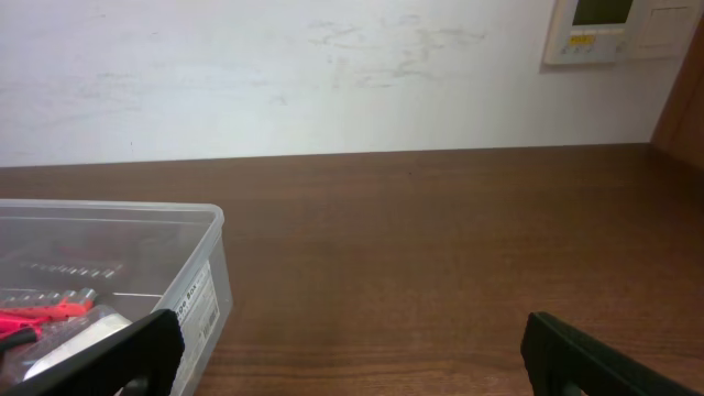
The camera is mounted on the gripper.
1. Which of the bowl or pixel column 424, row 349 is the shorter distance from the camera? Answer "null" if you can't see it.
null
2. Locate the white wall and estimate the distance from the camera (cm). Answer "null" if you can't see it.
column 275, row 66, 55.5 centimetres
3. Depth of pixel column 228, row 294 from the viewer in cm?
31.3 centimetres
4. Give the pixel coordinates of the thermostat panel. Answer "null" if you can't see it.
column 600, row 28
5. In three-dimensional space, how far apart are pixel column 487, row 265 and pixel column 672, row 37 in cm?
51.5 centimetres
